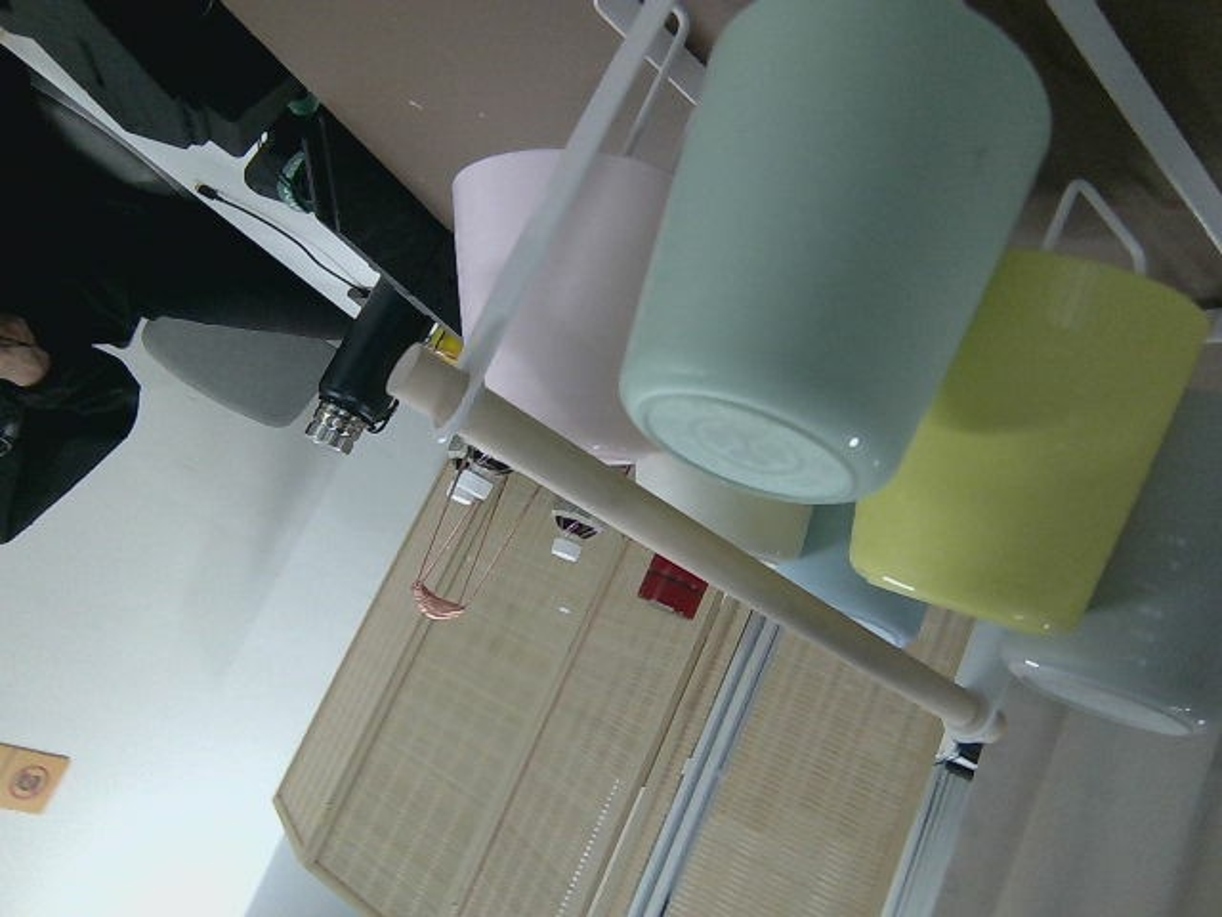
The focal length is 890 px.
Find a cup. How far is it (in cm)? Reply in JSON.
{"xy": [863, 151], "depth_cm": 15.8}
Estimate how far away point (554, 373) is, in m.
0.247
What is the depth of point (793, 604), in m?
0.261
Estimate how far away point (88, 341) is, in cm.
130.3
